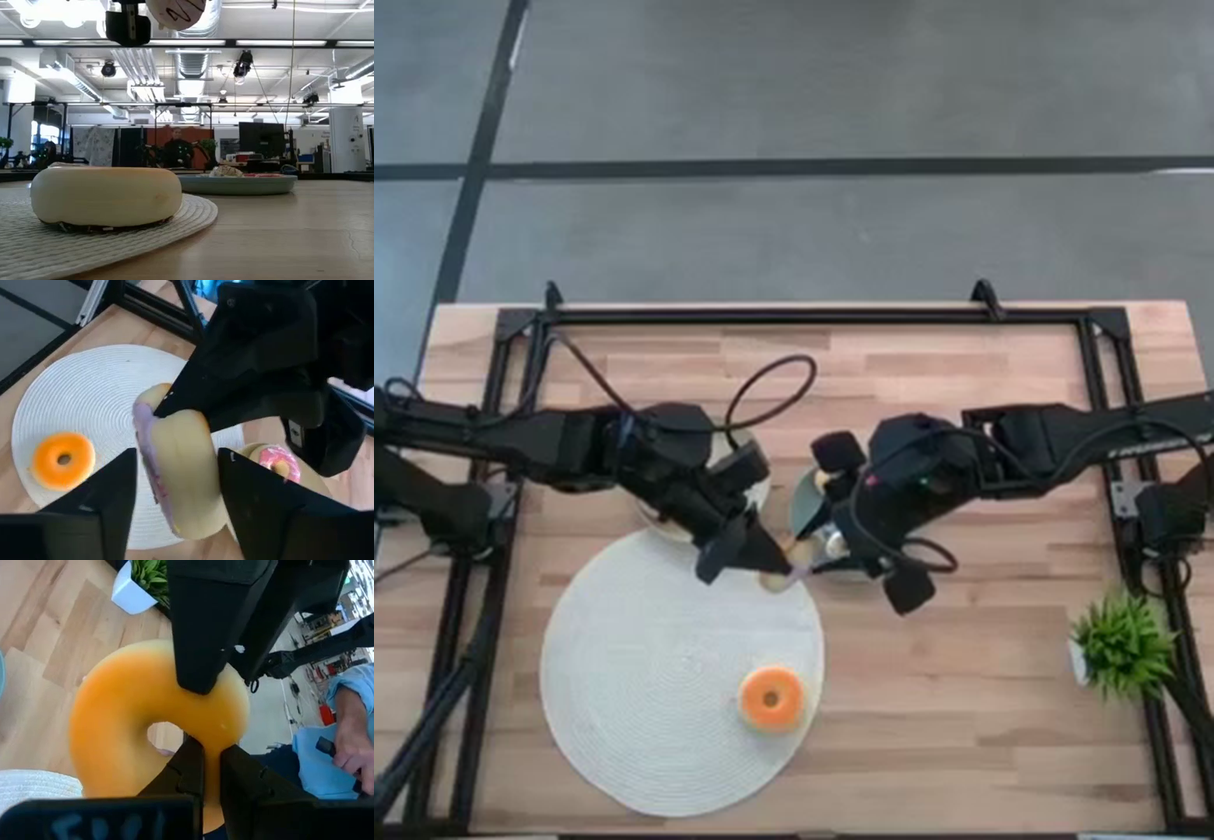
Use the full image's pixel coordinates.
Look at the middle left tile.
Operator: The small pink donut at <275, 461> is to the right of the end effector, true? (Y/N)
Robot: Y
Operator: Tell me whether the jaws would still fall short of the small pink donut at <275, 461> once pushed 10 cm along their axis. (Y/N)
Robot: Y
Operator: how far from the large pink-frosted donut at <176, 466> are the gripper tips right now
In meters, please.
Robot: 0.007
